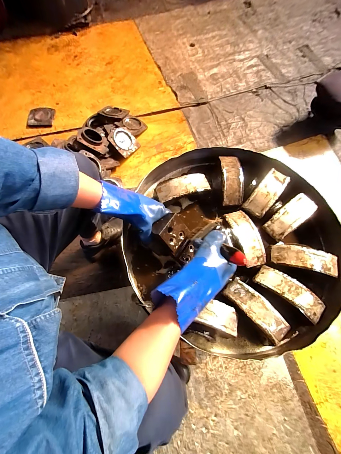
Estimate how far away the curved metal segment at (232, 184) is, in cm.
57.9
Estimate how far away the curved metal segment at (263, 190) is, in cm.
55.9
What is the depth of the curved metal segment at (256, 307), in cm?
45.8
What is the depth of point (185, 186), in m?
0.55
